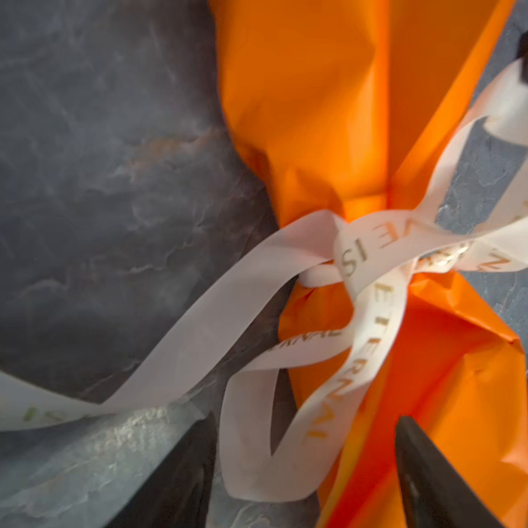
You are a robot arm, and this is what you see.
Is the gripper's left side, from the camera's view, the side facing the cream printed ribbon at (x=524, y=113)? no
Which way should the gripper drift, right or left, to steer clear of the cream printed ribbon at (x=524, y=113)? left
